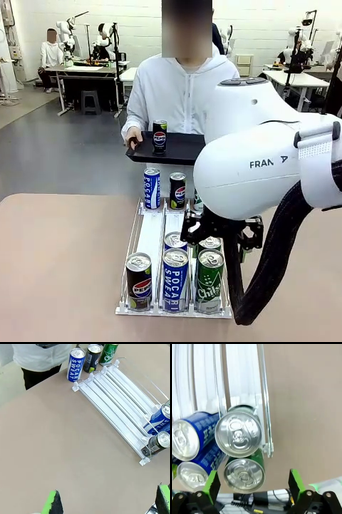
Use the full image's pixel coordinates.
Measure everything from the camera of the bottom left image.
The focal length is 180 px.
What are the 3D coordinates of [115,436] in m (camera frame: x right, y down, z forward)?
(0.103, 0.026, 0.600)

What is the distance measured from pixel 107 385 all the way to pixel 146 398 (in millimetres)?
173

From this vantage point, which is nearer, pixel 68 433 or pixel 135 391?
pixel 68 433

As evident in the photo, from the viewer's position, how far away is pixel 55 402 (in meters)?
0.61

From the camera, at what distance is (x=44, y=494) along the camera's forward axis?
48.9 centimetres

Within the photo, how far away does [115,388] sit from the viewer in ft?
2.23

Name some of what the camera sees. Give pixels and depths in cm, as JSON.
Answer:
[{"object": "bare table", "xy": [37, 446], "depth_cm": 54.3}]

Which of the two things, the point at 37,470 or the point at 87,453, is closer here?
the point at 37,470

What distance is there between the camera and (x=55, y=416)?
59.2 centimetres

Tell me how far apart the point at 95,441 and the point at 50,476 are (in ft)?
0.61

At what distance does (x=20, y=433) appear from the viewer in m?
0.55

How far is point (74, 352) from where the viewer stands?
1.826 feet

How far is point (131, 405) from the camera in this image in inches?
25.96

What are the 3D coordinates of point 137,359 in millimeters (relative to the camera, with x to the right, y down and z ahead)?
(252, -346, 789)

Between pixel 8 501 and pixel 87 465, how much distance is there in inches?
10.72

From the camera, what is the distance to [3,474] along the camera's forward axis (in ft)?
1.60

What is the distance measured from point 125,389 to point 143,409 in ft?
0.35

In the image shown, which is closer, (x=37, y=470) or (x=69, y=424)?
(x=37, y=470)
